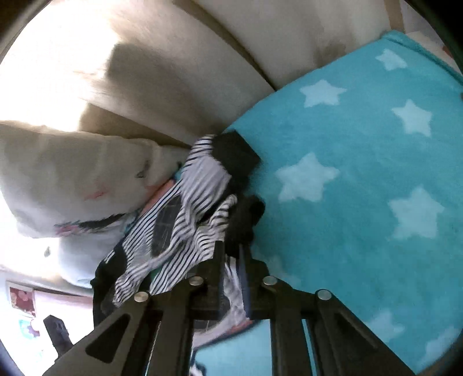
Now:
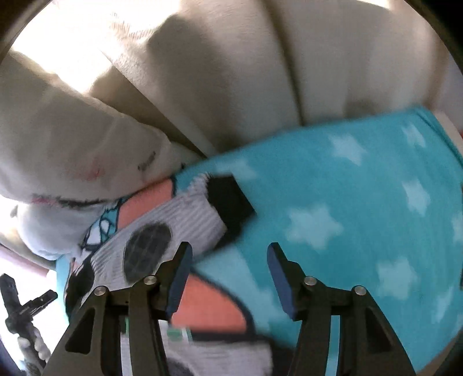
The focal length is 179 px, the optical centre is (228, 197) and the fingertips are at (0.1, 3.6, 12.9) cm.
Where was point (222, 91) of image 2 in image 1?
[184, 87]
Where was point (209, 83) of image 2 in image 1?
[170, 86]
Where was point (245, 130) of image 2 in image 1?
[222, 113]
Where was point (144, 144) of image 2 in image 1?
[136, 155]
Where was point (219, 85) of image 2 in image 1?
[180, 83]
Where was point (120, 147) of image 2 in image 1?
[116, 163]
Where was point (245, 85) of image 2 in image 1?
[201, 74]
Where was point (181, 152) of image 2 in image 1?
[173, 152]
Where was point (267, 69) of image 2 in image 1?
[212, 53]
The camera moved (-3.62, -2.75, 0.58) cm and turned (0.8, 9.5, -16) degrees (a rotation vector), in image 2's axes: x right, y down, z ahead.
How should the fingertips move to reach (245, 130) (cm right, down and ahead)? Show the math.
Match in image 1: (222, 113)
Lens distortion: small
With the camera's turn undone = (222, 113) rotated by (-0.8, -9.5, 16) degrees = (216, 113)
Shift in x = 216 - 245 = -29 px
Pixels from centre = 216 - 228 = -12 px
Depth = (focal length × move right - pixels from centre × move ahead) / shift = (179 × (-3.62) - (-12) × 0.58) / (-29) = (-647.98 - (-6.96)) / (-29) = -641.02 / (-29) = 22.1 cm
Right of the camera ≈ 2.2 cm
Down from the camera ≈ -8.6 cm
Offset = (right, down, depth) - fingertips = (2.2, -8.6, 22.1) - (0.1, 3.6, 12.9) = (2.1, -12.2, 9.2) cm
Between the fingers? no
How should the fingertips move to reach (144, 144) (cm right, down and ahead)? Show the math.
Match in image 1: (136, 155)
Lens distortion: large, but it has little effect on this depth
With the camera's turn undone = (136, 155) rotated by (-0.8, -9.5, 16) degrees = (113, 123)
Shift in x = 113 - 144 = -31 px
Pixels from centre = 113 - 228 = -115 px
Depth = (focal length × move right - pixels from centre × move ahead) / shift = (179 × (-3.62) - (-115) × 0.58) / (-31) = (-647.98 - (-66.7)) / (-31) = -581.28 / (-31) = 18.8 cm
Right of the camera ≈ -9.9 cm
Down from the camera ≈ -6.2 cm
Offset = (right, down, depth) - fingertips = (-9.9, -6.2, 18.8) - (0.1, 3.6, 12.9) = (-10.0, -9.8, 5.9) cm
Between the fingers? no
